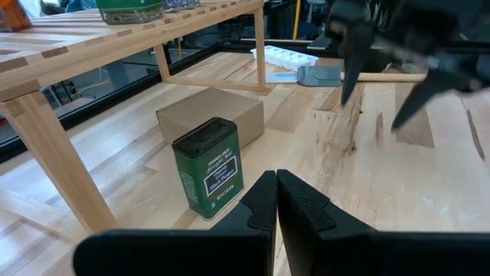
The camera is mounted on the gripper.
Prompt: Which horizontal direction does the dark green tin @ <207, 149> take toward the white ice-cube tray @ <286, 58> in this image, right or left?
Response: right

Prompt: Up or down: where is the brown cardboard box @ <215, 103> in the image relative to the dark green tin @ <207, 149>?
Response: up

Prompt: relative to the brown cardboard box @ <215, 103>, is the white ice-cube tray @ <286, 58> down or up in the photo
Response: up

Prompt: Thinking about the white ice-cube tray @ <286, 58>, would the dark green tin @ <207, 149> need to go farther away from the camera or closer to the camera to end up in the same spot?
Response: farther

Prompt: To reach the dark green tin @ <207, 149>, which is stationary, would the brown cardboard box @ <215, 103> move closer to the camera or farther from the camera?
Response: closer

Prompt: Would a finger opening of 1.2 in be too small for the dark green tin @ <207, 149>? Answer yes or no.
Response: yes

